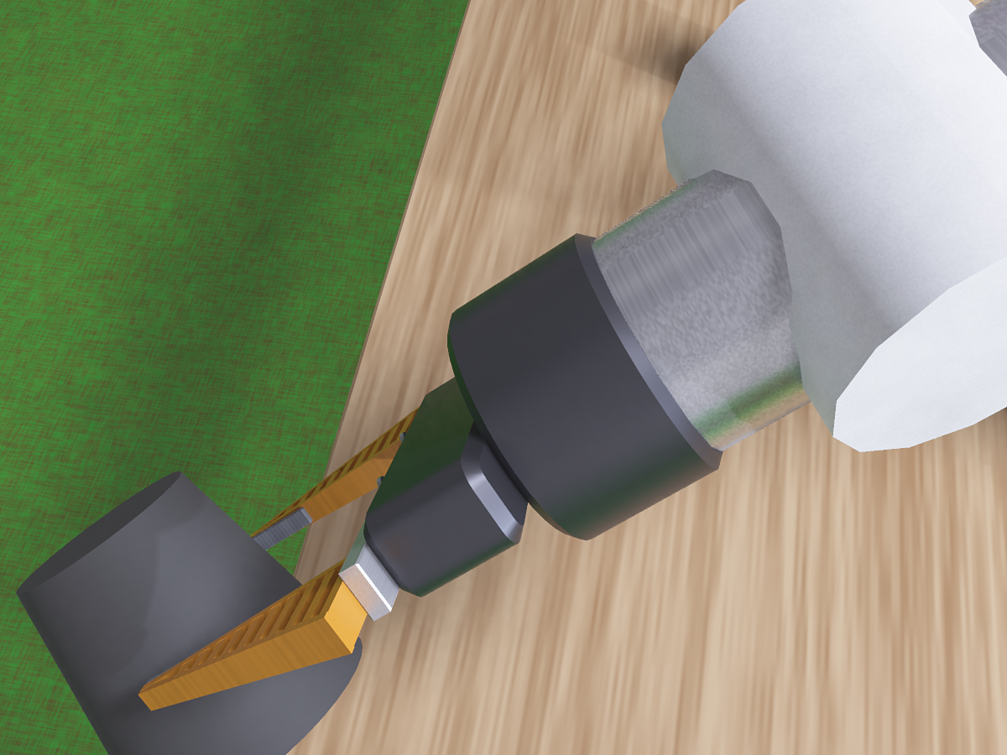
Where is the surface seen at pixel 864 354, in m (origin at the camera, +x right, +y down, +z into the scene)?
(0.078, -0.005, 0.243)

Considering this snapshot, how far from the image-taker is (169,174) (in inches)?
75.04

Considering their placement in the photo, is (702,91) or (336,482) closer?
(702,91)

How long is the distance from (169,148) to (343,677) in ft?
5.76

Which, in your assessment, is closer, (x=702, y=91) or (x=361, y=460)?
(x=702, y=91)

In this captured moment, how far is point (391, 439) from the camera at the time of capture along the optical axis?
1.238 ft

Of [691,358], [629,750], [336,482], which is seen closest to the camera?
[691,358]

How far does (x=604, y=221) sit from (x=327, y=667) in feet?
1.15

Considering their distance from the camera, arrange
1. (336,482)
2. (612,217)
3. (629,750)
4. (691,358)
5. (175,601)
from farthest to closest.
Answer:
(612,217)
(629,750)
(336,482)
(175,601)
(691,358)

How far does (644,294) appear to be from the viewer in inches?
10.76

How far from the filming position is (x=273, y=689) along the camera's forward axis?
1.048 feet

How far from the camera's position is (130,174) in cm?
190.7

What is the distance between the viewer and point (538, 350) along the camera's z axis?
0.28 metres

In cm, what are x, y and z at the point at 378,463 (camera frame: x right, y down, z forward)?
(-4.1, 2.8, 37.0)

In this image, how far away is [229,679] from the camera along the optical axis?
277 mm

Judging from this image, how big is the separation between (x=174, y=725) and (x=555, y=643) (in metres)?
0.21

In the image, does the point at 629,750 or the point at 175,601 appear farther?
the point at 629,750

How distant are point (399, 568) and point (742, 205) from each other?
120 mm

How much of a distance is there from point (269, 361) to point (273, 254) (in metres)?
0.21

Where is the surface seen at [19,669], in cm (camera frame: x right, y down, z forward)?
(-62.1, 37.4, 144.3)

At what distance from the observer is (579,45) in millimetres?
696

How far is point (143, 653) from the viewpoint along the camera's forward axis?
1.021 feet

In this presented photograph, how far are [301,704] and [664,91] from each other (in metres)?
0.47
